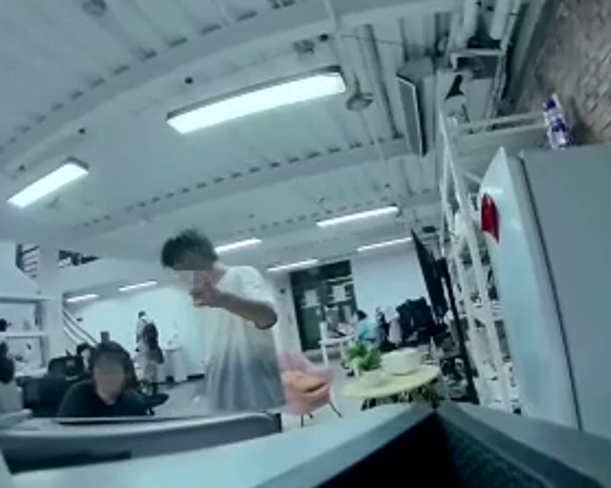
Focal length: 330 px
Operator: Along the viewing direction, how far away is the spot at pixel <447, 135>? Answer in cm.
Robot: 138.9 centimeters from the camera.
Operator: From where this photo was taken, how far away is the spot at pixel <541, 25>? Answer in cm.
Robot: Approximately 127.1 centimeters.
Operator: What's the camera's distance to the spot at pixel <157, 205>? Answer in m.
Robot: I'd say 4.453 meters.
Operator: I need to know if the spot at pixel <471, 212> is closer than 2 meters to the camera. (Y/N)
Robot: Y
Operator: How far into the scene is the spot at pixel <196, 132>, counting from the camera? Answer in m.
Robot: It's about 3.157 meters away.
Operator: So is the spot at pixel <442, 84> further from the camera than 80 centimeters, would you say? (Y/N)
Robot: Y
